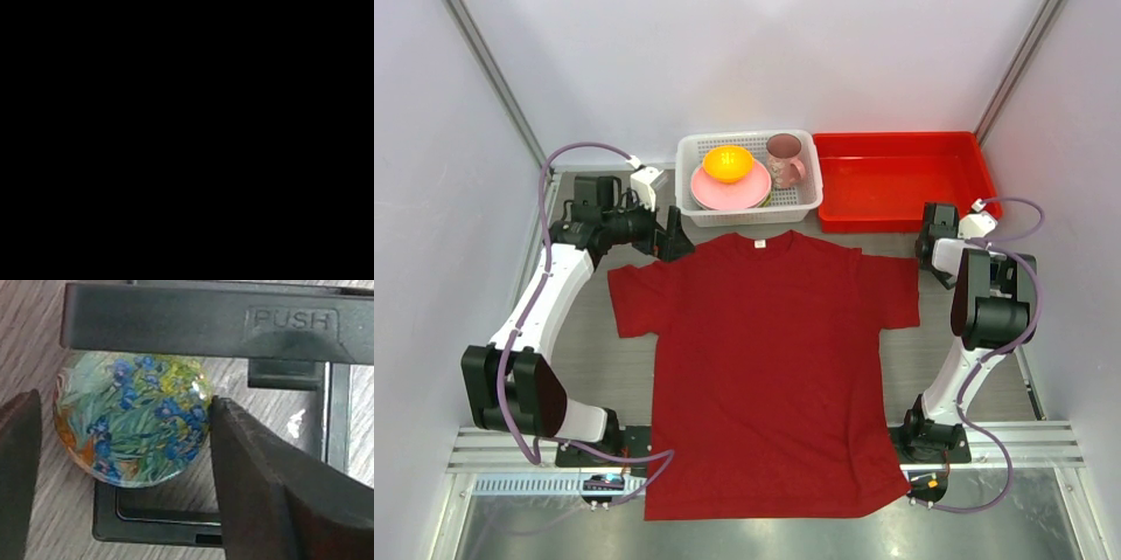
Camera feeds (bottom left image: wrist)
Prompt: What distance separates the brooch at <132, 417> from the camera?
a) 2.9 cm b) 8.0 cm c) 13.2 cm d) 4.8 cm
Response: c)

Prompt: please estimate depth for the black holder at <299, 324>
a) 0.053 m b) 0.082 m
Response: b)

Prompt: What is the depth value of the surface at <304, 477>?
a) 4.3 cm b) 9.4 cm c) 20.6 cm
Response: b)

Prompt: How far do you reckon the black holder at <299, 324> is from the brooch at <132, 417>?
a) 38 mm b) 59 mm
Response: b)

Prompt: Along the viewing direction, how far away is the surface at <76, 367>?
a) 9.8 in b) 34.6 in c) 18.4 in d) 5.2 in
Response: d)

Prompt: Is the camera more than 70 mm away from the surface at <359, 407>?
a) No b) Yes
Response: b)

